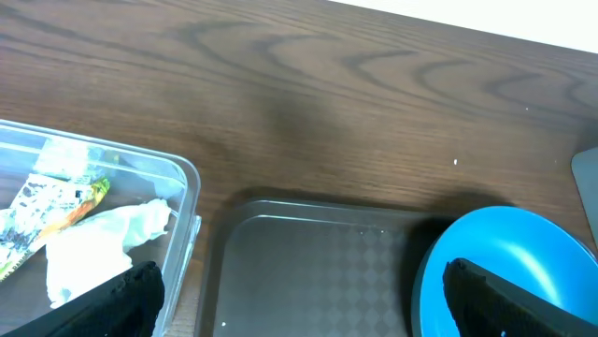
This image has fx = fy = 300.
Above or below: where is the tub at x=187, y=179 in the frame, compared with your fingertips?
above
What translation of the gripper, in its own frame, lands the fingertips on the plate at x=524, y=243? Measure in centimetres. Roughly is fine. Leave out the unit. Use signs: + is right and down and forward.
(23, 13, 17)
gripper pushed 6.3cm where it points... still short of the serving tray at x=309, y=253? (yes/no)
yes
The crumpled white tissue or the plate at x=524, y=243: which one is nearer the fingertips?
crumpled white tissue
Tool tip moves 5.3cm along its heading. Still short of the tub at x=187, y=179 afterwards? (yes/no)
yes
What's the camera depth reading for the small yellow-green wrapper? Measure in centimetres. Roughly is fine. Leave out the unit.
22
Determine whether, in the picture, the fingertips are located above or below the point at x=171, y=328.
above
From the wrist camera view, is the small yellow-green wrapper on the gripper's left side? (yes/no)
yes
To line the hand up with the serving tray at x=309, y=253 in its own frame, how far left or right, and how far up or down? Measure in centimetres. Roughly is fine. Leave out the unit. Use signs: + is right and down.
(1, 12)
